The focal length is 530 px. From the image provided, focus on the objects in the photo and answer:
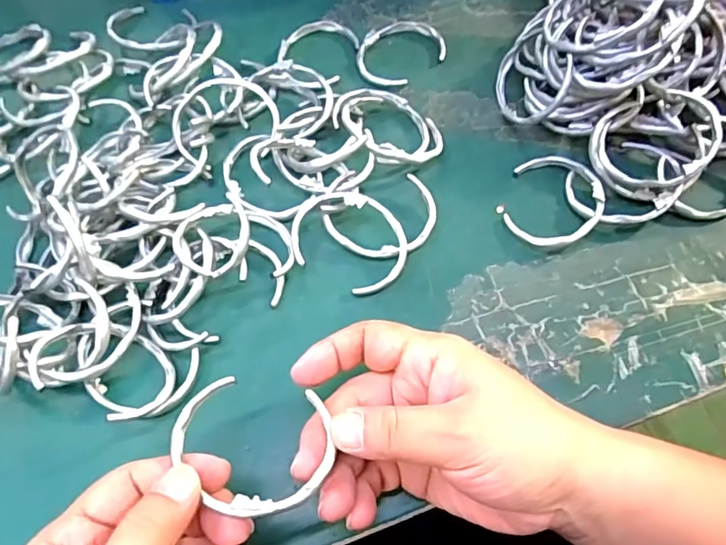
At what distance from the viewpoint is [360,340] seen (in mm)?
238

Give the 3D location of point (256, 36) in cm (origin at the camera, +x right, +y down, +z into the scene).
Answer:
(-8.1, -18.1, 40.4)

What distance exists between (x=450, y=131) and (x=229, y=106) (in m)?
0.148

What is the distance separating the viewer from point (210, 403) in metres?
0.274

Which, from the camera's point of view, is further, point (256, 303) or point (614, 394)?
point (256, 303)

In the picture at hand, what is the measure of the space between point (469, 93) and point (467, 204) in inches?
3.72

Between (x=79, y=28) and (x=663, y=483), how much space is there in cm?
48.4

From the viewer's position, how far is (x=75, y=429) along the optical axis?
0.273m

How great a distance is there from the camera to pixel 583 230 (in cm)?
30.0

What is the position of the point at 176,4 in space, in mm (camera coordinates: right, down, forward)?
(-149, -215, 421)

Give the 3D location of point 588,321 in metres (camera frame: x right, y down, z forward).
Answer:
(0.123, 0.027, 0.287)

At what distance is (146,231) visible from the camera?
0.298m

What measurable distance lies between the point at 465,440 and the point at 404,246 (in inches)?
5.21

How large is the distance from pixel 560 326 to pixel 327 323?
0.128 metres

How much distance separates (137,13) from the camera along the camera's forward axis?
41.7cm

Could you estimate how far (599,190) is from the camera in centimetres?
31.0

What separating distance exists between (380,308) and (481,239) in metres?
0.075

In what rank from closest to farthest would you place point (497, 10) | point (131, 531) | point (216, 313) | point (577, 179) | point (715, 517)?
point (131, 531)
point (715, 517)
point (216, 313)
point (577, 179)
point (497, 10)

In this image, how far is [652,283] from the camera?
0.295 meters

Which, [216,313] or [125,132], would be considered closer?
[216,313]

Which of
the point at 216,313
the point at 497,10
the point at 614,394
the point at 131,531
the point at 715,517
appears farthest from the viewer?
the point at 497,10

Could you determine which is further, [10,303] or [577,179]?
[577,179]

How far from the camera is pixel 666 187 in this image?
1.016ft
